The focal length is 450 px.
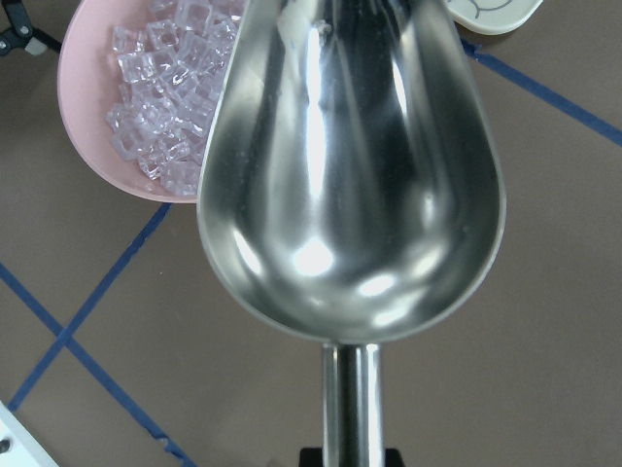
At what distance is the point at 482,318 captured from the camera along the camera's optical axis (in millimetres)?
329

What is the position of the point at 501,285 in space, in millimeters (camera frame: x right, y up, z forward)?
(139, -39, 330)

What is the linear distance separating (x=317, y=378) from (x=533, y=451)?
0.519 ft

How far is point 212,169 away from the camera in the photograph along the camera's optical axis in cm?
12.4

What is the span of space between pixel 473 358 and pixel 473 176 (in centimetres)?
24.1

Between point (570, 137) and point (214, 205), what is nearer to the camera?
point (214, 205)

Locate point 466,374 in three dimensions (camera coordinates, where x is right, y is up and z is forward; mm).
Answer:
(112, -103, 326)

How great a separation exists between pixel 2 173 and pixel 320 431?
0.376 meters

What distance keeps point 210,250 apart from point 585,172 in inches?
12.28

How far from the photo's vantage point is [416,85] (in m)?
0.125

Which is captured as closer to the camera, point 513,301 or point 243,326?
point 513,301

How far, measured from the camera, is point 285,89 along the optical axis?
12.6 centimetres

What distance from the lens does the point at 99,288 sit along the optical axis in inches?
15.38

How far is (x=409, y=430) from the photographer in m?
0.327

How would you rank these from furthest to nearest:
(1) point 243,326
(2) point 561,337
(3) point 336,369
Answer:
(1) point 243,326, (2) point 561,337, (3) point 336,369

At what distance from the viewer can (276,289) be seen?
11.8 cm

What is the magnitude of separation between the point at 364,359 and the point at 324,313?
1.7 centimetres

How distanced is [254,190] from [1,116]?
0.440 meters

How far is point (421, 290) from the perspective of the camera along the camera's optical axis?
0.120 metres

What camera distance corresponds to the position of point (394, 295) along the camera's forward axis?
0.118 m

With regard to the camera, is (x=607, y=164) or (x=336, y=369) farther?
(x=607, y=164)

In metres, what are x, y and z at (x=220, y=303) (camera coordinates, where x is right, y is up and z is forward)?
(-0.075, -0.058, 0.368)

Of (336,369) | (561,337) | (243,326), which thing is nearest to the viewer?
(336,369)
